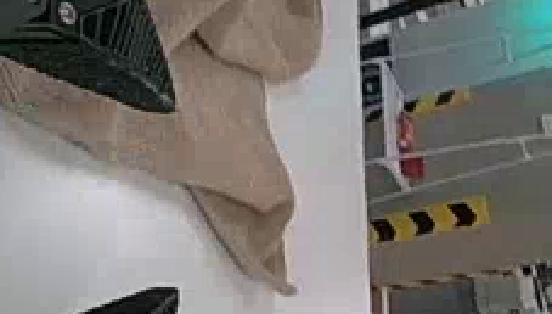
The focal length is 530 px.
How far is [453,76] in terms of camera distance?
8.428ft

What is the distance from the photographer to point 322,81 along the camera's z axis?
0.69 metres

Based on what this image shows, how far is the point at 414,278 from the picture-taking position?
2.87 meters

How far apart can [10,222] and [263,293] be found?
0.738 feet

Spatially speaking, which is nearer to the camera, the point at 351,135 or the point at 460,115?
the point at 351,135

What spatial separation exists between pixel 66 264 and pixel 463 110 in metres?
2.43

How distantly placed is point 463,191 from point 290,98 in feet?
6.15

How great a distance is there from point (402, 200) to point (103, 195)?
2.18 metres

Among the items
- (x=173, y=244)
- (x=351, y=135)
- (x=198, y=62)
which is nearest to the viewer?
(x=173, y=244)

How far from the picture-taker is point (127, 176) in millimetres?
343

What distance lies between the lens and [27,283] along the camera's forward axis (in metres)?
0.27

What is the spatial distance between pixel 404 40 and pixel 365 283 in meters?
2.47

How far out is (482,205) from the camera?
218.7cm

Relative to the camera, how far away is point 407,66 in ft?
8.85

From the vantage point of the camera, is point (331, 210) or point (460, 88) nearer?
point (331, 210)

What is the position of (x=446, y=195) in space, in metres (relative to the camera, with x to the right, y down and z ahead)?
(0.767, 0.173, 2.290)

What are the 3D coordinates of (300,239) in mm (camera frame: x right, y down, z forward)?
(26, 83, 530)

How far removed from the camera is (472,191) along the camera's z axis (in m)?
2.24

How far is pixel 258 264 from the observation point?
1.360 feet

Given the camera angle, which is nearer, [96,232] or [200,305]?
[96,232]

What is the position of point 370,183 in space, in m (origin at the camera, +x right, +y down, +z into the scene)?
(0.461, 0.129, 2.513)

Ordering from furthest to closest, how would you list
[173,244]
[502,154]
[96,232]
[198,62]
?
[502,154], [198,62], [173,244], [96,232]

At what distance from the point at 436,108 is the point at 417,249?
70.9 centimetres
